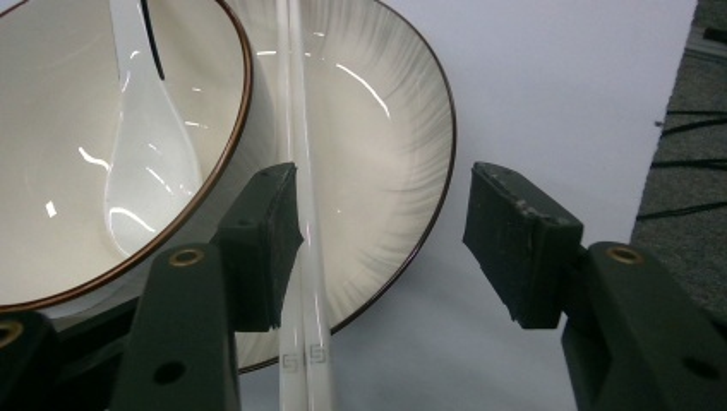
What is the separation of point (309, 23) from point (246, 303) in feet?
0.512

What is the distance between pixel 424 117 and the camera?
151 millimetres

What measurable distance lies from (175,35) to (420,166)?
0.102 meters

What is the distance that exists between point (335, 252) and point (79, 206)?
0.103 meters

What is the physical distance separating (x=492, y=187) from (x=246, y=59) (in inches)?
2.97

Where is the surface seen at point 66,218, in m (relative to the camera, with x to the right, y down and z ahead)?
(-0.114, 0.005, 0.142)

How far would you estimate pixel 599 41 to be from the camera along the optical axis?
0.584 ft

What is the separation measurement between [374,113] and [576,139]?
0.089 m

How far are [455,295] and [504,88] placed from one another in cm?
10.1

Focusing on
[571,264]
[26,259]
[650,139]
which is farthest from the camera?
[650,139]

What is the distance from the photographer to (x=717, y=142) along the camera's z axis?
910 millimetres

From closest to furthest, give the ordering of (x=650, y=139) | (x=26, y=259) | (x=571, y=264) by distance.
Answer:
(x=571, y=264) < (x=26, y=259) < (x=650, y=139)

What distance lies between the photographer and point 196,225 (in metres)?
0.093

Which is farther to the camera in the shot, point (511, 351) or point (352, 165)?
point (352, 165)

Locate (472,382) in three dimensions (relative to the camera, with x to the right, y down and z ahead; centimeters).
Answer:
(3.8, 6.2, 13.0)

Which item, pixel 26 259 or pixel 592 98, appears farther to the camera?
pixel 592 98

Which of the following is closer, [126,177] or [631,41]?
[126,177]

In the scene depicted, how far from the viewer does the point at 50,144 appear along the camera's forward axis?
0.472 ft

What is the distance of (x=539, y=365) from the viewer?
12.9 centimetres

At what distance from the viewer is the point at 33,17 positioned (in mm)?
130

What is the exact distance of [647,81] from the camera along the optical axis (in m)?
0.167

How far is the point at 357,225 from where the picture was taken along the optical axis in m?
0.149

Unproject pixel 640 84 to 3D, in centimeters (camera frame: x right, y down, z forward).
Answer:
(12.6, -5.5, 16.7)
